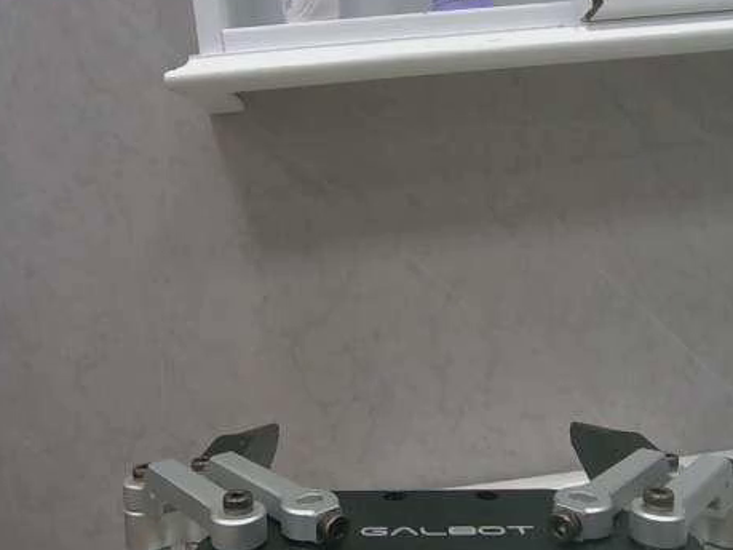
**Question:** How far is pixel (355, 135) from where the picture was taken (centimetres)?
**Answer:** 55.8 cm.

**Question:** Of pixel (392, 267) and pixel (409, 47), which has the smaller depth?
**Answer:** Pixel (409, 47).

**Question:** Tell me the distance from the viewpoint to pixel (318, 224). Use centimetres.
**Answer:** 56.7 cm.

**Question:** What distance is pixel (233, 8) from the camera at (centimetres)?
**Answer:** 51.9 cm.

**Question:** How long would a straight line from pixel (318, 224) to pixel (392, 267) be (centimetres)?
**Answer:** 7.6 cm.

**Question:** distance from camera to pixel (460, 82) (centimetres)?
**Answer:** 55.3 cm.

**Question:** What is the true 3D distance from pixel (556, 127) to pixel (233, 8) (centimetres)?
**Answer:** 29.1 cm.

